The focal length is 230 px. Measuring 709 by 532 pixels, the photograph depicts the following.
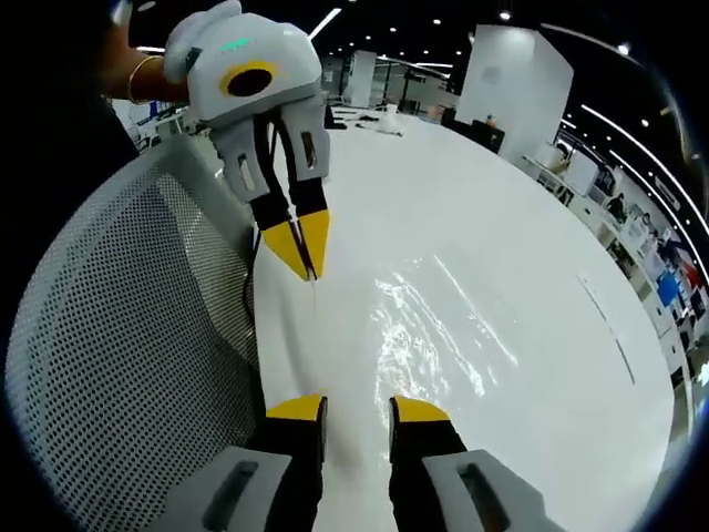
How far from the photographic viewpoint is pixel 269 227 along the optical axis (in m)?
0.145

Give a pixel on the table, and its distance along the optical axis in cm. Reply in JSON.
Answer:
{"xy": [499, 200], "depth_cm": 49.3}

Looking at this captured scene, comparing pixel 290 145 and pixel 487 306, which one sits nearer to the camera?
pixel 290 145

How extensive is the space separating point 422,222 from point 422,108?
5.815 metres

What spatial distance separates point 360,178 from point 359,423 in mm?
405

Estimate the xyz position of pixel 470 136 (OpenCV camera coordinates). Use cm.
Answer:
(125.5, -158.8, 197.6)

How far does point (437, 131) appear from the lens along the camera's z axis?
108.1 cm

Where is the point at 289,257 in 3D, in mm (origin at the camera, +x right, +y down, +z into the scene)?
(-45, -16, 156)

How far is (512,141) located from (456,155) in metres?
1.872

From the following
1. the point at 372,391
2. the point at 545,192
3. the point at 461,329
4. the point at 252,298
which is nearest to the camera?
the point at 372,391

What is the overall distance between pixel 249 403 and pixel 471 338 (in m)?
0.218

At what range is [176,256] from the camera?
0.158 meters

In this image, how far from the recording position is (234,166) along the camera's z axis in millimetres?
119

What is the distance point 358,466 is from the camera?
12.9 cm

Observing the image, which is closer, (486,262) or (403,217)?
(486,262)

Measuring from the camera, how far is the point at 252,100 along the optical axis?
3.36 inches

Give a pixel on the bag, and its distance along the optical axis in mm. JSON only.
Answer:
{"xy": [443, 333], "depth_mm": 215}

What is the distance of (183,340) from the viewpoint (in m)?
0.136

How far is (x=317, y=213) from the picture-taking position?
0.146 meters
